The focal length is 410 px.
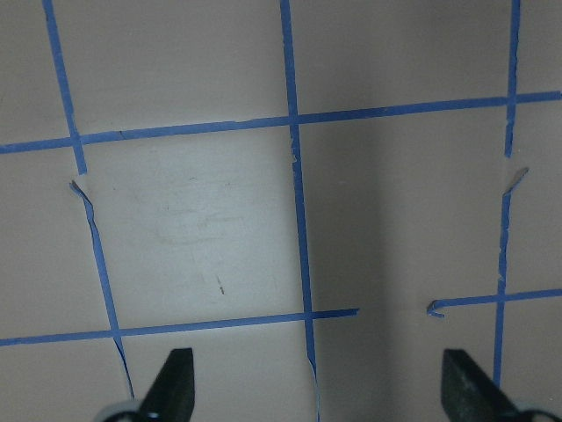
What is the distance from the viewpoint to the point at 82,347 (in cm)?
51.2

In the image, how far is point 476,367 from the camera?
0.13 metres

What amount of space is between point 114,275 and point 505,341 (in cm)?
49.9

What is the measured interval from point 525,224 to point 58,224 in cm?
55.0

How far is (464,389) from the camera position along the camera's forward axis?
12.7cm

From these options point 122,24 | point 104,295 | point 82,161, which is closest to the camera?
point 122,24

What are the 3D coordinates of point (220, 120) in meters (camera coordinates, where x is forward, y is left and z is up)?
(0.447, 0.069, 0.102)

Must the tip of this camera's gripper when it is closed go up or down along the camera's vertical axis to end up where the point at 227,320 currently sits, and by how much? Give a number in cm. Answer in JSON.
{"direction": "down", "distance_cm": 7.7}

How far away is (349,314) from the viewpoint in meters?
0.51

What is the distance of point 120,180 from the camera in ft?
1.51

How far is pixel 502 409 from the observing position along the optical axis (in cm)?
11.0

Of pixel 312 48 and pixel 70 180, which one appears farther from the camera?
pixel 70 180

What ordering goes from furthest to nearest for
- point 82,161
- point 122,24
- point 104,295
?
point 104,295
point 82,161
point 122,24

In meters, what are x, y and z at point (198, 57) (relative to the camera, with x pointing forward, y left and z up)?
(0.430, 0.089, 0.164)

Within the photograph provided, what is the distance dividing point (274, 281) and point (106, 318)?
0.699 ft

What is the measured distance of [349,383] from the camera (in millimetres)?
535

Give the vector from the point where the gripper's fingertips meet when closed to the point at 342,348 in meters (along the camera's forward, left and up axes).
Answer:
(0.361, -0.064, -0.116)

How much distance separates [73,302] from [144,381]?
13.7 cm

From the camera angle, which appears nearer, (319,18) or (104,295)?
(319,18)

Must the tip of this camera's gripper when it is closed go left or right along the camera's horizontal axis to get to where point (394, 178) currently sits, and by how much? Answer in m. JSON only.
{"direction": "right", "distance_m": 0.115}

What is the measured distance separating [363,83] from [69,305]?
43.4 centimetres

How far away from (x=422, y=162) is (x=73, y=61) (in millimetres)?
395

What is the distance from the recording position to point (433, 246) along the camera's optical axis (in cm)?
48.9

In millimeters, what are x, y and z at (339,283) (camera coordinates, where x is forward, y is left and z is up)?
(499, -69, -87)

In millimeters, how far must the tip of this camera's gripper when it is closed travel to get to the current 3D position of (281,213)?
320

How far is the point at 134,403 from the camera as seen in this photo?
534mm
